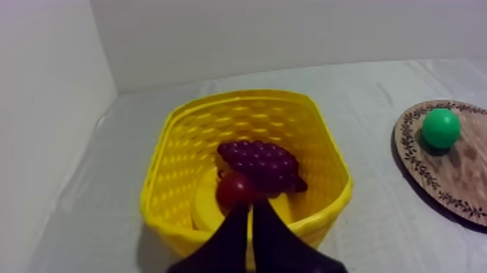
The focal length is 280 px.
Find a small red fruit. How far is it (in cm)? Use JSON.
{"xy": [235, 189], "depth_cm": 31.8}
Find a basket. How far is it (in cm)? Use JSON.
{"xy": [272, 115], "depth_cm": 37.5}
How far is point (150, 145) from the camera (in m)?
0.50
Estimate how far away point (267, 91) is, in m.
0.37
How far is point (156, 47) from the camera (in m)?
0.66
